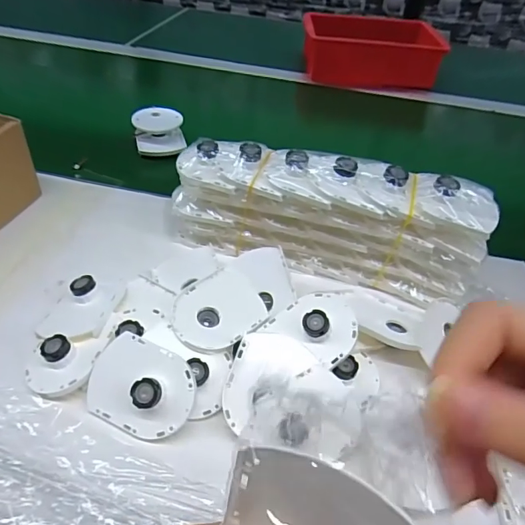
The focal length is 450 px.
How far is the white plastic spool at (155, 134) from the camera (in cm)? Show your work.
Endpoints: (131, 122), (183, 122)
Real size ≈ 6.8 cm
Size in pixels = 183 - 131 = 52 px
Distance from the camera = focal length · real size / size in pixels = 450 · 6.8 / 52 = 58.8 cm
